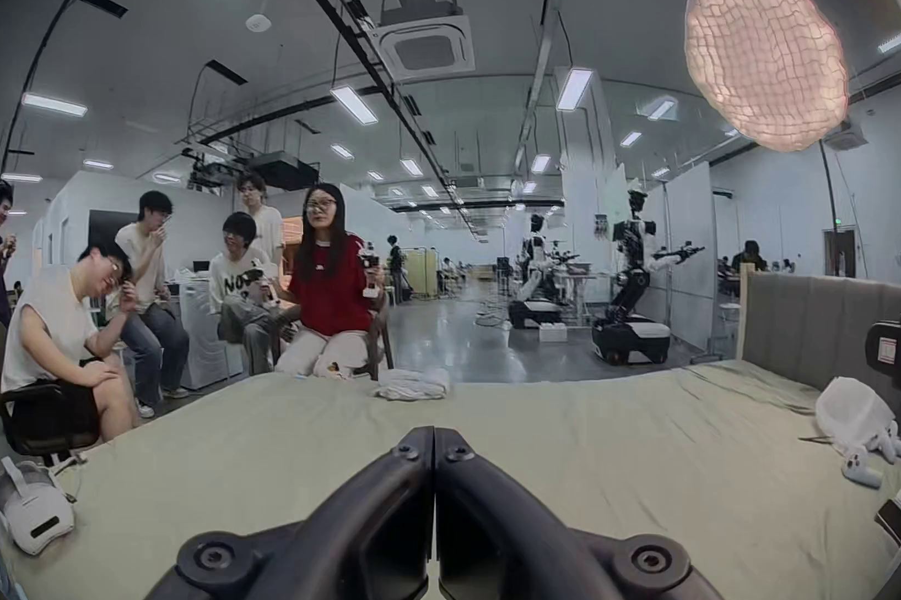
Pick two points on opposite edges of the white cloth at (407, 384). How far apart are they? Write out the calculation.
True size ≈ 22.4 cm
Endpoints: (378, 385), (450, 383)
Size in the image = √((450 - 378)² + (385 - 383)²) = 72 px
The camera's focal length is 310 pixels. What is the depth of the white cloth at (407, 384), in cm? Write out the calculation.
Depth = focal length · true size / size in the image = 310 · 22.4 / 72 = 96.4 cm
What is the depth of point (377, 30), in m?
2.341
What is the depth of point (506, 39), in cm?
426.9
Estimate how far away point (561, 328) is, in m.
3.311
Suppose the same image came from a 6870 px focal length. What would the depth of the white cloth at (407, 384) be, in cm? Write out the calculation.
Depth = focal length · true size / size in the image = 6870 · 22.4 / 72 = 2137.3 cm
